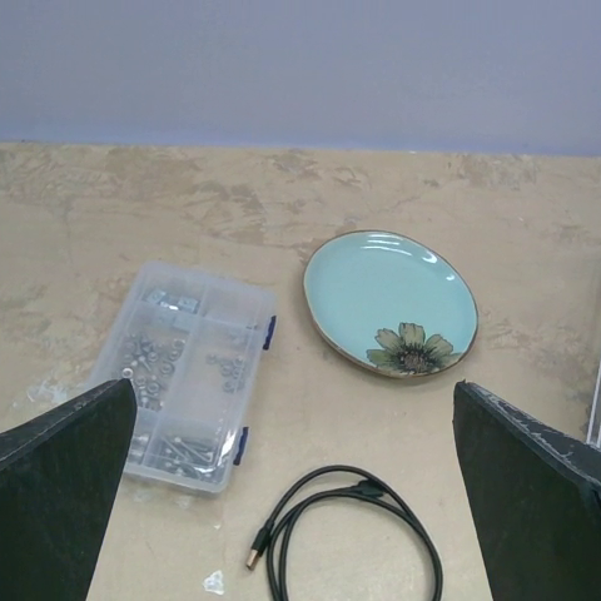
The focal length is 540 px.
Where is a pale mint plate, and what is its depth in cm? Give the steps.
Pixel: (391, 299)
Edges: (308, 263), (472, 345)
Size in the image = √((472 − 308)² + (345 − 263)²) = 183 px
True size ≈ 20.0 cm
Distance = focal length × true size / size in the image = 540 × 20.0 / 183 = 59.0 cm
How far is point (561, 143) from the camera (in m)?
0.88
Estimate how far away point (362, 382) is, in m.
0.55
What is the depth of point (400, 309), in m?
0.61
